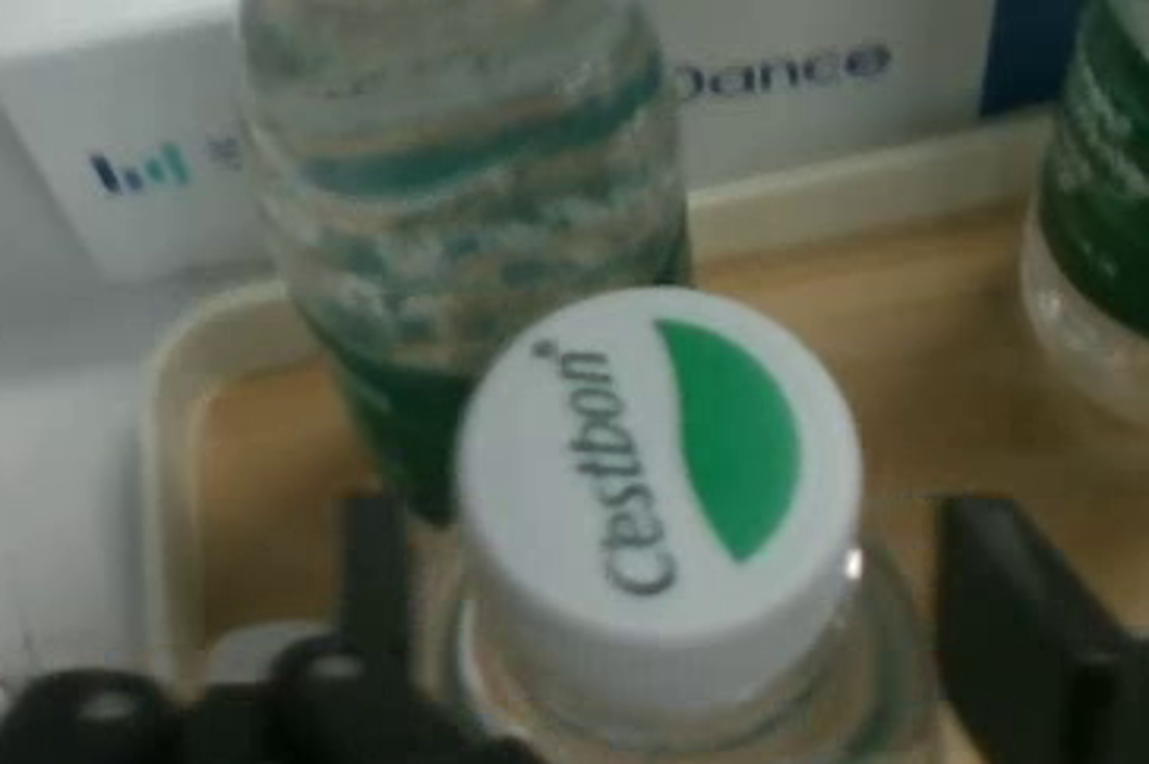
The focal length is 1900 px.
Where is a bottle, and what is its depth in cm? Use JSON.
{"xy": [459, 96], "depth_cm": 23.0}
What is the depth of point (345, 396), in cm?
29.9
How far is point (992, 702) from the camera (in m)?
0.156
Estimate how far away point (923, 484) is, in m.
0.340
